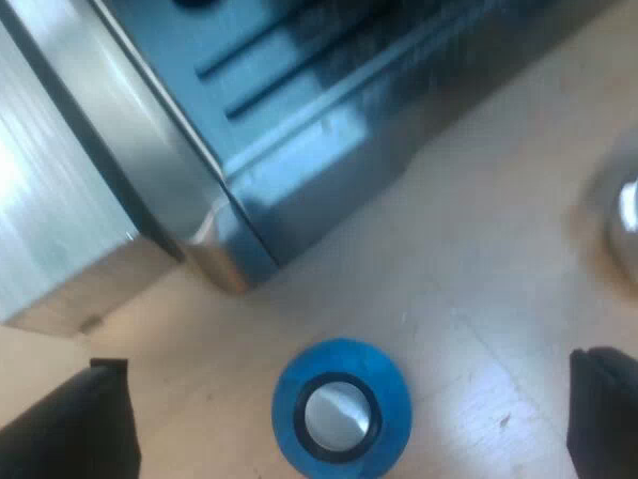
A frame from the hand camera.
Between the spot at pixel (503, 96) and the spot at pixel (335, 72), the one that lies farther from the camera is the spot at pixel (503, 96).
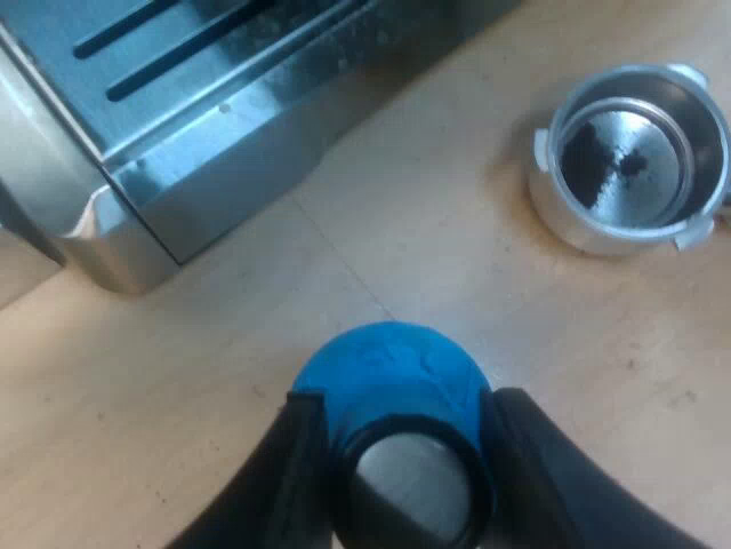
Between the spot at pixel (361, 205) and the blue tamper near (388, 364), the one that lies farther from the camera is the spot at pixel (361, 205).
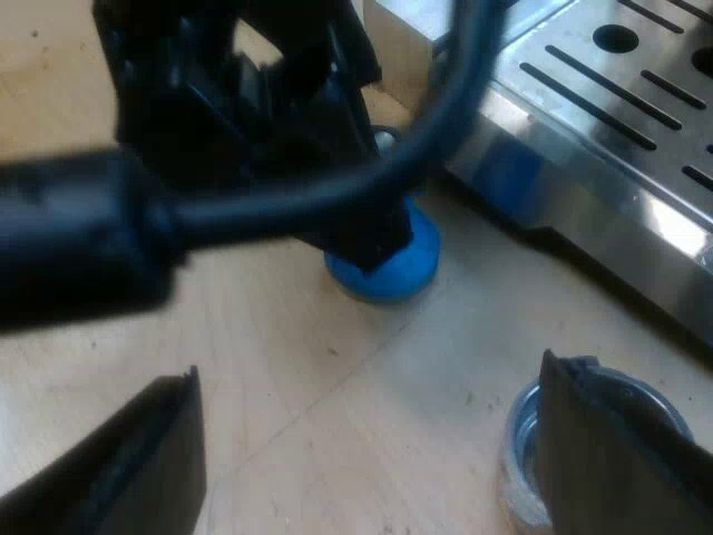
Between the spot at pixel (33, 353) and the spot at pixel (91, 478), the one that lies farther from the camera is the spot at pixel (33, 353).
